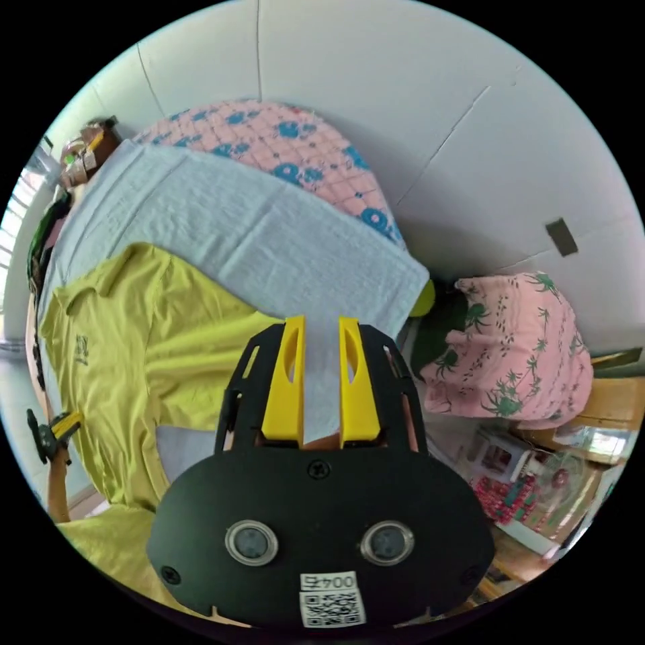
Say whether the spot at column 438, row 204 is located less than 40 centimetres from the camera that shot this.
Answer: no
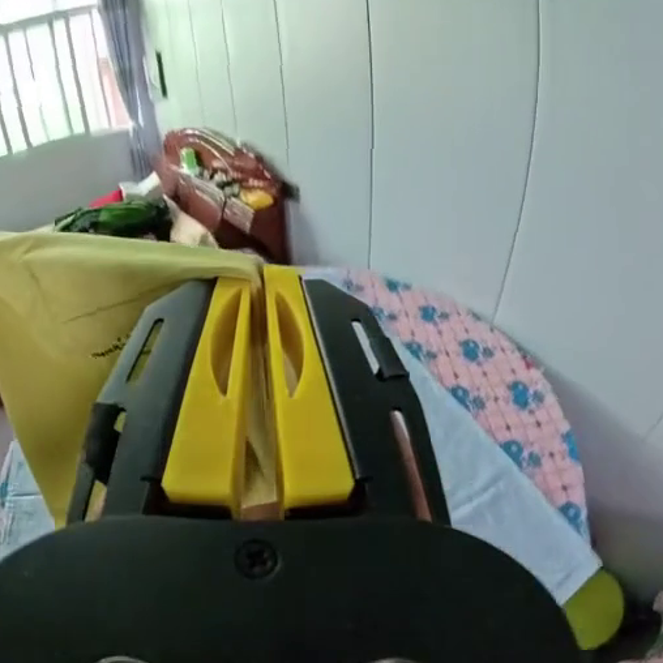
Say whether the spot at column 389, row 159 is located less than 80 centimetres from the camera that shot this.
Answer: no
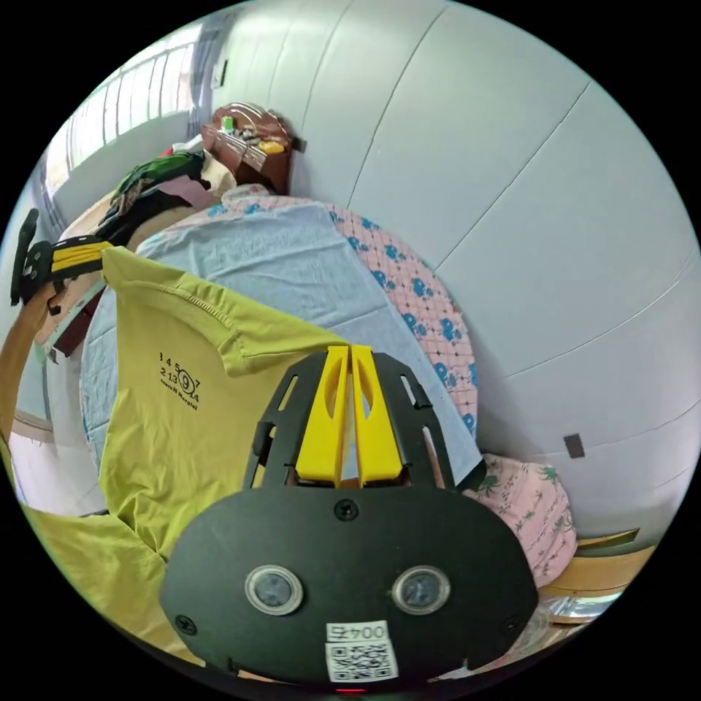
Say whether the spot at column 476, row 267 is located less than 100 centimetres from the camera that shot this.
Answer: yes
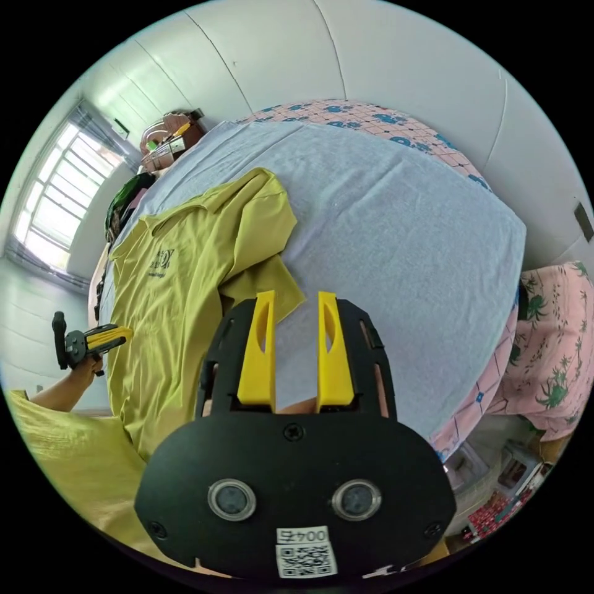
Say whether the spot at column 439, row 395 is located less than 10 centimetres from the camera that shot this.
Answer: no
